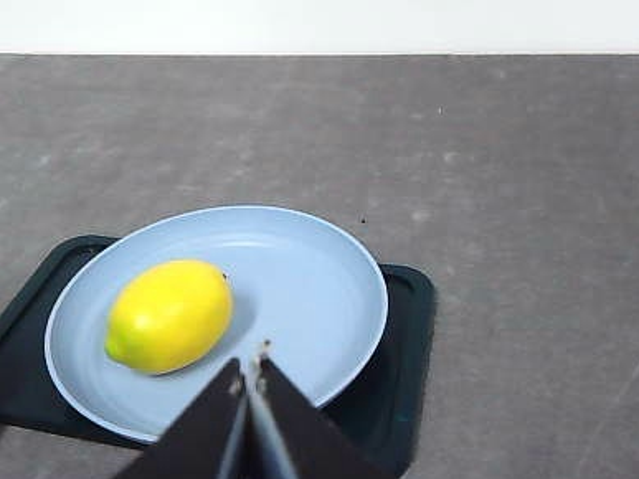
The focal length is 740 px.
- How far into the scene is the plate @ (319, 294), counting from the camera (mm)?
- about 457 mm
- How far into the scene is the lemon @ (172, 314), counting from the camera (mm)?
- about 397 mm
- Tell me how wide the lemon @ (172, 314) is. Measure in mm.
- about 69 mm
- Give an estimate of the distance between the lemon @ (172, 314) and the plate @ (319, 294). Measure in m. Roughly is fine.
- about 0.10 m
